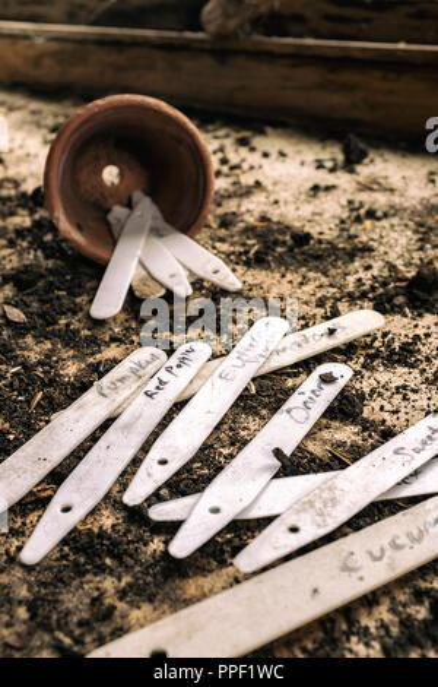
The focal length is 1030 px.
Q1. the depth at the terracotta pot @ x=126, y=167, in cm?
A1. 53.1cm from the camera.

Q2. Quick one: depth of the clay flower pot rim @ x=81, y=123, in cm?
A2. I'd say 47.6cm.

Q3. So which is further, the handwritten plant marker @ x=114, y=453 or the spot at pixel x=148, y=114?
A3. The spot at pixel x=148, y=114.

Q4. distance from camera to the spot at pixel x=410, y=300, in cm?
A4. 48.7cm from the camera.

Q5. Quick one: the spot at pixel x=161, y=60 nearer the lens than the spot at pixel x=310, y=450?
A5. no

